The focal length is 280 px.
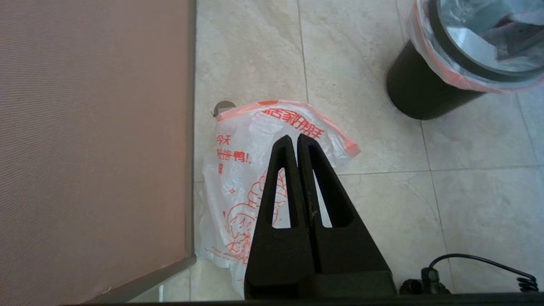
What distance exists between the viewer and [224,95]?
728 millimetres

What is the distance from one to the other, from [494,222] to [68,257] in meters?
0.875

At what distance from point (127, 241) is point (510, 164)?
0.914m

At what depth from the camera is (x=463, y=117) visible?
760 mm

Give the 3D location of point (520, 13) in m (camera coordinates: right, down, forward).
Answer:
(0.492, -0.284, 0.539)

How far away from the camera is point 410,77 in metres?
0.668

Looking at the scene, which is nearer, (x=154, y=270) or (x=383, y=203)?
(x=154, y=270)

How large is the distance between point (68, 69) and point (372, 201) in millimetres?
645

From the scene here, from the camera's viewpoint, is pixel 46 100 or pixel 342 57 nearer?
pixel 46 100

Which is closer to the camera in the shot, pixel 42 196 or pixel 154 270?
pixel 42 196

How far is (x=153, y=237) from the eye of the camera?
1.441 ft

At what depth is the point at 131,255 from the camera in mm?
379

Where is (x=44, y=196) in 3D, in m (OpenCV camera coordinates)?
(-0.204, 0.035, 0.250)

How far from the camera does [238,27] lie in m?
0.788

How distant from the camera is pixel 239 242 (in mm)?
473

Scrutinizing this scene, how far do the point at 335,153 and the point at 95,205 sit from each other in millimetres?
440

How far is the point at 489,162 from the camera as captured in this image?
2.394 ft

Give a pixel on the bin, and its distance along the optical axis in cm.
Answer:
(418,91), 66.4 cm
